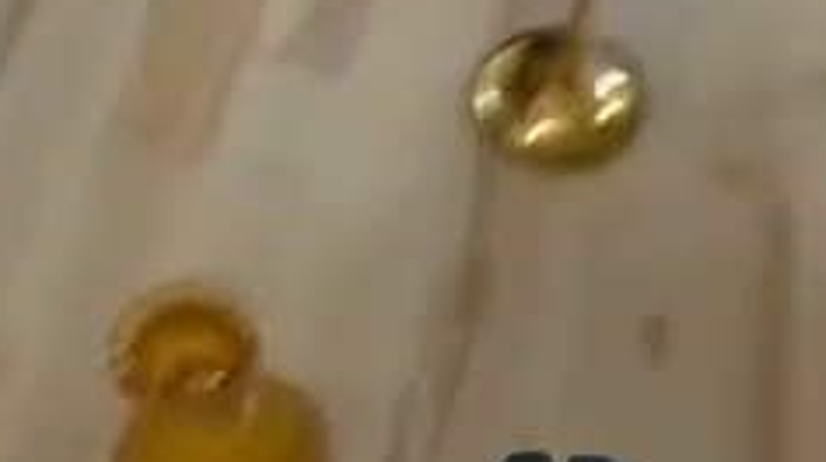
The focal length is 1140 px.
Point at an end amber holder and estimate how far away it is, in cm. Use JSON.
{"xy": [222, 446], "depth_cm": 32.4}
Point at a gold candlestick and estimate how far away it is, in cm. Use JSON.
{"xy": [558, 96], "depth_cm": 43.7}
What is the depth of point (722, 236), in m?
0.424
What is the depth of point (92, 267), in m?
0.396
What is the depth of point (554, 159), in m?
0.429
